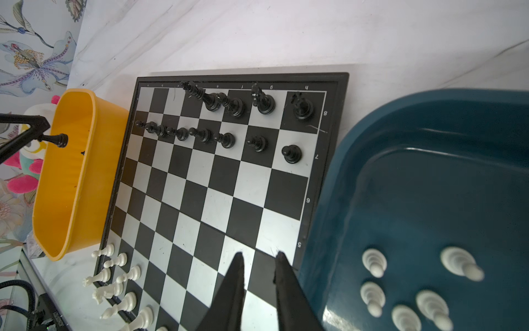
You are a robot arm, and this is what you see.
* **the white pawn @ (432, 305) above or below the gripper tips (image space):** below
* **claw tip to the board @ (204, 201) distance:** 127 mm
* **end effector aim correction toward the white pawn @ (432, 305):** right: 115 mm; down: 47 mm
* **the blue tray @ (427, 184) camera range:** 134 mm
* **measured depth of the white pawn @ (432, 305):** 120 mm
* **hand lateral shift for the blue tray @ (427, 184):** right: 125 mm
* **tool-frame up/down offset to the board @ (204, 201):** down: 48 mm
